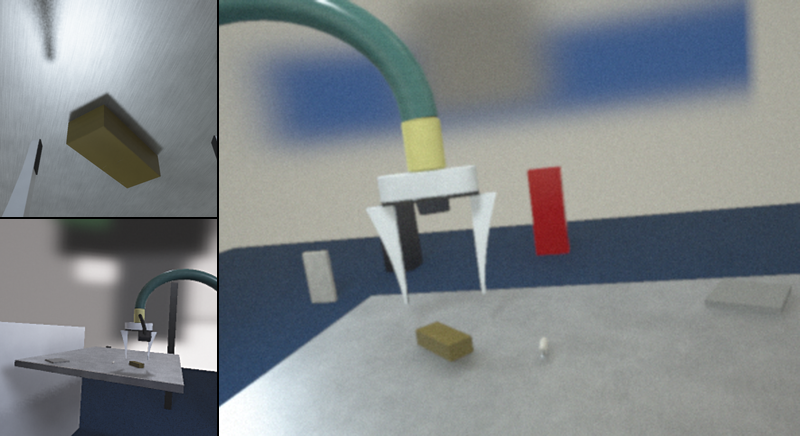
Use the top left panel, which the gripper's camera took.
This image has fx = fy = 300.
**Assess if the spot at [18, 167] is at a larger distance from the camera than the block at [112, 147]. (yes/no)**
Yes.

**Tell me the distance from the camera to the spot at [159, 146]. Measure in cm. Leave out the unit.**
22.2

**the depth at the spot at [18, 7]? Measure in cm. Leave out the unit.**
14.1

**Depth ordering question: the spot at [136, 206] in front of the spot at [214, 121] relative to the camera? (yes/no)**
No.

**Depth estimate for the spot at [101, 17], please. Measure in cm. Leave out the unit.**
14.5

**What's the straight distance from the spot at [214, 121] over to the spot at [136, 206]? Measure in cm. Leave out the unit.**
13.3

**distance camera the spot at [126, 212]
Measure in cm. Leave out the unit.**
30.2

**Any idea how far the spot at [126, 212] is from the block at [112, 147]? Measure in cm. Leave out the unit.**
13.9

